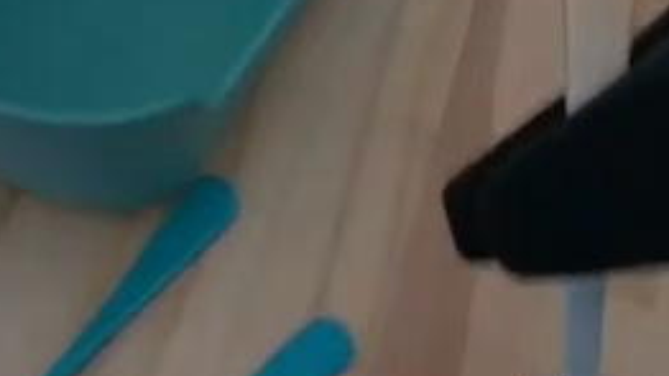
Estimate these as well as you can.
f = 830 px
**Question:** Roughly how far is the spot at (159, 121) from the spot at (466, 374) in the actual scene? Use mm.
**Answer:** 121 mm

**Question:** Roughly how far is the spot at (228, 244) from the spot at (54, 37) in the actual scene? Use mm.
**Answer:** 88 mm

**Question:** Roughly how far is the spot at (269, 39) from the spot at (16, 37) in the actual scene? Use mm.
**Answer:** 89 mm

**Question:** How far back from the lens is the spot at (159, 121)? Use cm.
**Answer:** 21.3 cm

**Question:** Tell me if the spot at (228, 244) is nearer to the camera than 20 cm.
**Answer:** no

